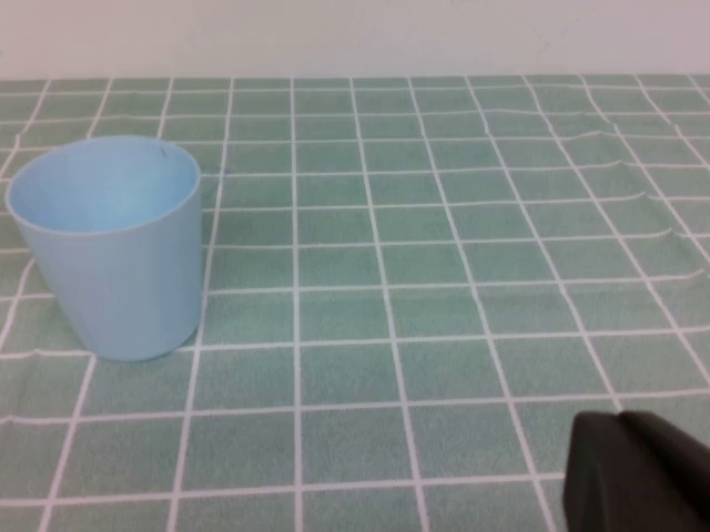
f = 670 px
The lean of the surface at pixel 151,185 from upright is 13°.
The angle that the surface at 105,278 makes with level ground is 84°.
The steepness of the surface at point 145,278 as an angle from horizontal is 84°.
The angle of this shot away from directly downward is 50°.
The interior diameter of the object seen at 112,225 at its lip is 2.8 inches.
